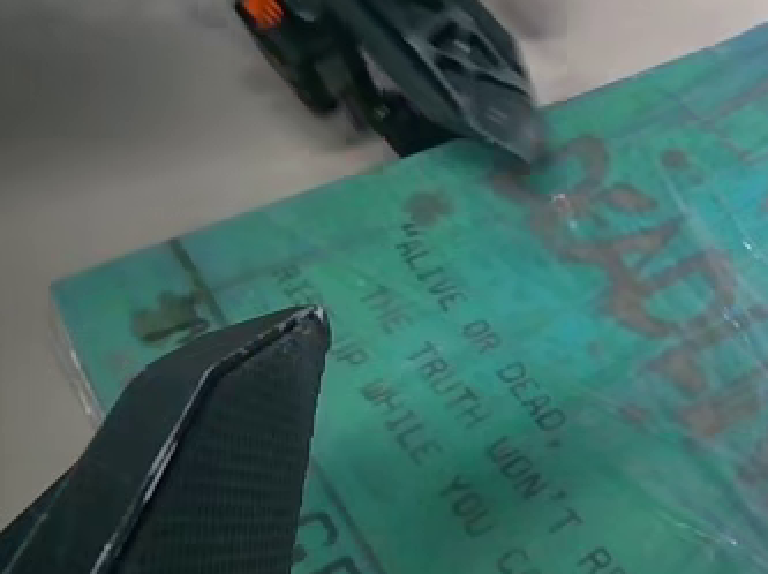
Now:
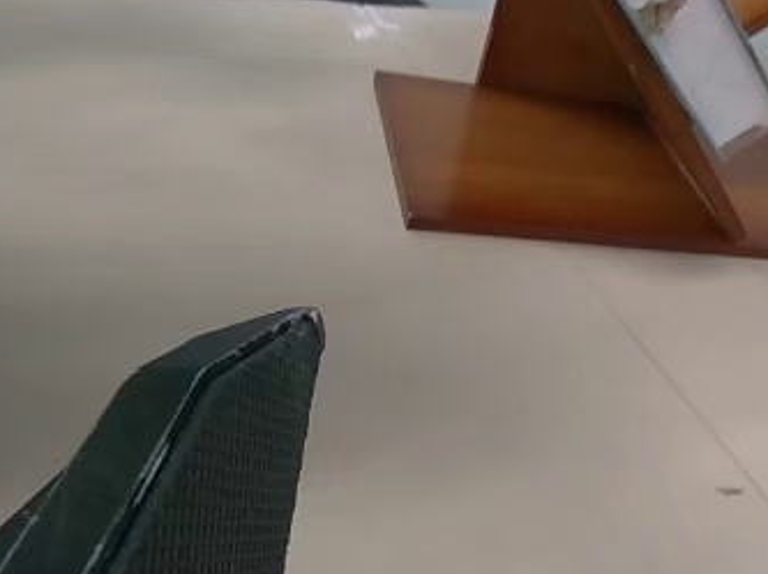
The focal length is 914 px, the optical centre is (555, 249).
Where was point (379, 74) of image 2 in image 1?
out of view
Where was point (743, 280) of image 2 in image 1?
out of view
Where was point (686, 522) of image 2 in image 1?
out of view
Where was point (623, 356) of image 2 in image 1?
out of view
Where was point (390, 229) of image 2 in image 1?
out of view
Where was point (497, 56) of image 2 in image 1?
out of view
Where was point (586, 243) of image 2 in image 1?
out of view
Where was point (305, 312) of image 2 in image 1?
on the gripper
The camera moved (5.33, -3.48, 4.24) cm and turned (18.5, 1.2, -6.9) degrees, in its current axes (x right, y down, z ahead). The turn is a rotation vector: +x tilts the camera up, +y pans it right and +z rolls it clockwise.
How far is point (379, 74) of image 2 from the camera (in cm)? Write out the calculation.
Match in image 1: out of view, so can't triangulate
Depth ≈ 54.3 cm
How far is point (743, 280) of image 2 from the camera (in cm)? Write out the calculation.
Match in image 1: out of view, so can't triangulate
Depth ≈ 47.0 cm
